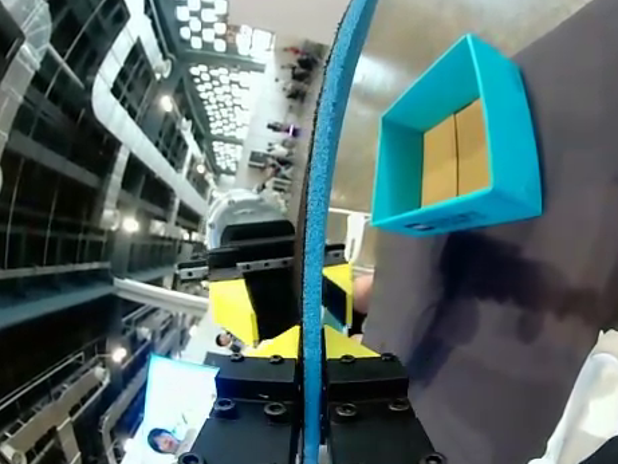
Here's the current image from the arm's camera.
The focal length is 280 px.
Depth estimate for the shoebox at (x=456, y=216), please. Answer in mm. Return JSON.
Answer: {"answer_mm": 434}
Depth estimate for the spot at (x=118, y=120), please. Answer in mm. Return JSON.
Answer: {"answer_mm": 5079}
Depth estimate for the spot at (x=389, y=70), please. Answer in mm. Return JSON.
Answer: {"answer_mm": 2970}
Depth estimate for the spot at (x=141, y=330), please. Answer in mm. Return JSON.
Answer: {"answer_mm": 6808}
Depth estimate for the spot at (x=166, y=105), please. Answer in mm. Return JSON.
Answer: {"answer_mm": 6803}
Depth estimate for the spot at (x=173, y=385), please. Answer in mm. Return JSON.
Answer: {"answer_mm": 1786}
